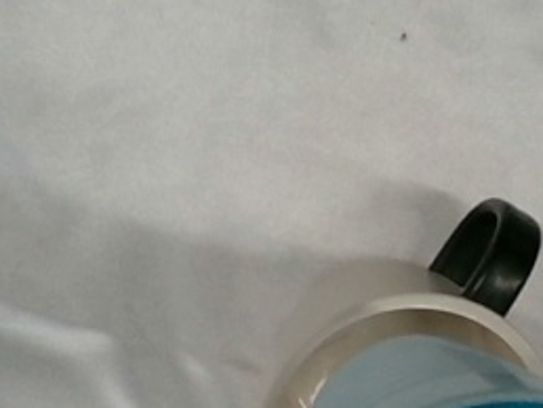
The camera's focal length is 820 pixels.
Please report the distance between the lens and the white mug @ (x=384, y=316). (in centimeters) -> I'd estimate 24 centimeters.
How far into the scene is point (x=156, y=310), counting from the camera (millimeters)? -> Depth: 330 millimeters.
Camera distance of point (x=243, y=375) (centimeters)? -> 33 centimeters, roughly.
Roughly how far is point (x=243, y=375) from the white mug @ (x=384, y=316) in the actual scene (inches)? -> The distance is about 4 inches.
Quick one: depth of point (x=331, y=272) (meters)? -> Close to 0.33 meters.
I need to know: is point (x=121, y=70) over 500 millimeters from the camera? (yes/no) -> no
